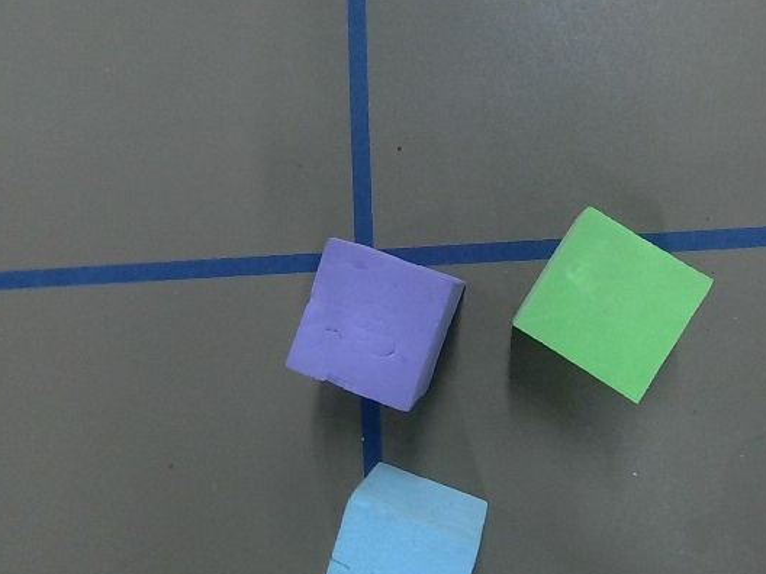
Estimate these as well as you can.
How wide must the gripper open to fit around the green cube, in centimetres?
6.1
